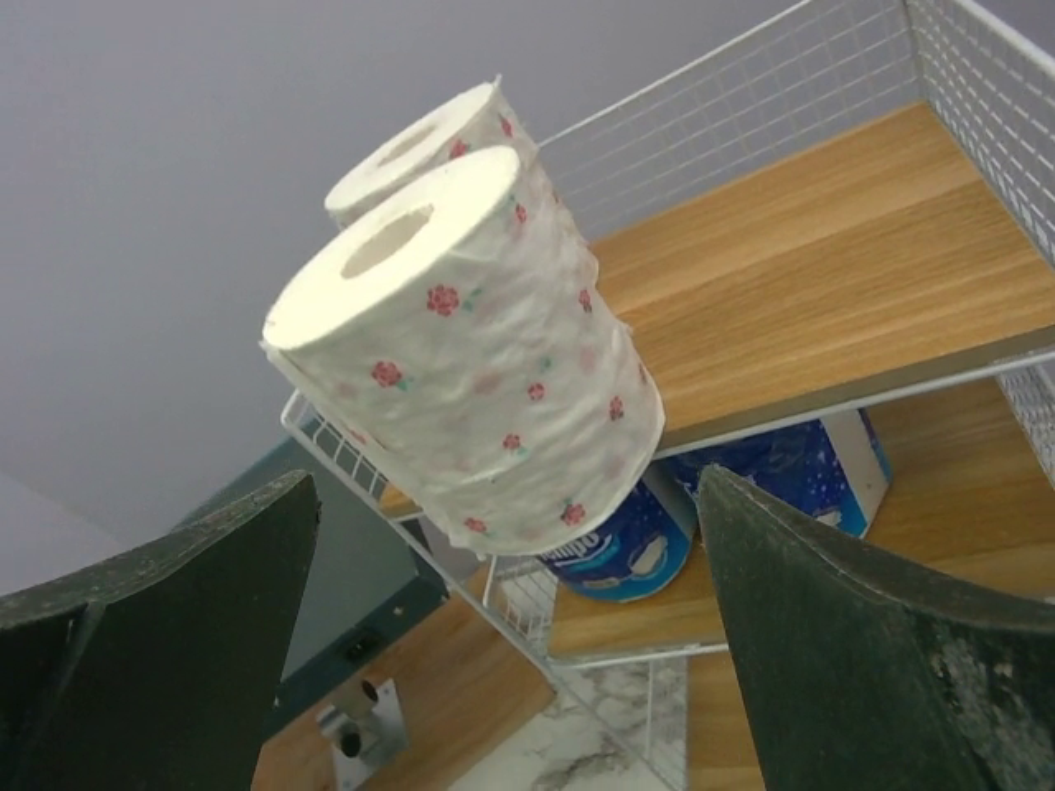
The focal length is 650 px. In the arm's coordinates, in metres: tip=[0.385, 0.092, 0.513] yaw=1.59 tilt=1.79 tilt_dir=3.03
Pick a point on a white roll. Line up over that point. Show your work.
White roll: pixel (452, 330)
Spot straight below the gripper: (651, 654)
Offset right in the image ≈ -0.010 m
Offset up in the image ≈ 0.055 m
Image right, in the arm's axes = (cos(yaw), sin(yaw)) = (cos(1.59), sin(1.59)) = (-0.019, 1.000)
Image up, in the arm's axes = (-sin(yaw), cos(yaw)) = (-1.000, -0.019)
Move = offset right * image right + offset up * image up = -0.010 * (-0.019, 1.000) + 0.055 * (-1.000, -0.019) = (-0.055, -0.011) m
New position = tip + move = (0.385, 0.092) + (-0.055, -0.011) = (0.330, 0.081) m
Distance to move = sqrt((-0.055)^2 + (-0.011)^2) = 0.056 m
Already lined up (within 0.02 m)? 0.056 >= 0.02, so no
